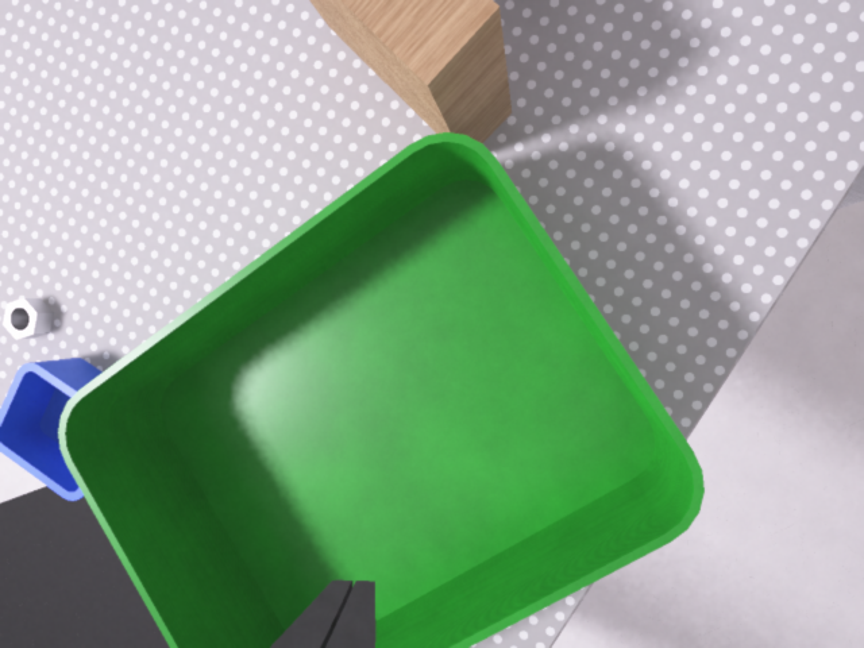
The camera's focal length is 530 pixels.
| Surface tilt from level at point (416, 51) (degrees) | 0 |
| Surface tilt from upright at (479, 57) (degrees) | 0 |
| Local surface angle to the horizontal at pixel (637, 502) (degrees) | 90 |
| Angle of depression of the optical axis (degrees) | 79 |
